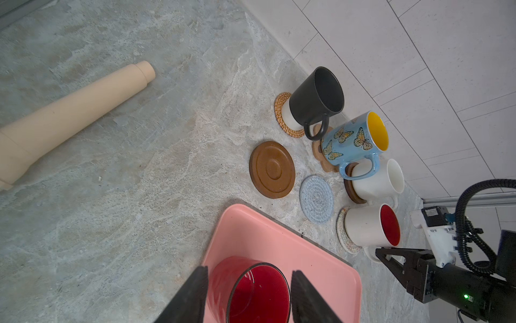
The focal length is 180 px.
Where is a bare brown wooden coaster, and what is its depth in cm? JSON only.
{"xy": [271, 163], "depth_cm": 36.9}
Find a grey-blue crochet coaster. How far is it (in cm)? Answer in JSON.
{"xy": [316, 194], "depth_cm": 41.6}
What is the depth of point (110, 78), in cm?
23.5
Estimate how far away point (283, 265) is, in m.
0.338
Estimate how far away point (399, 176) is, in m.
0.461
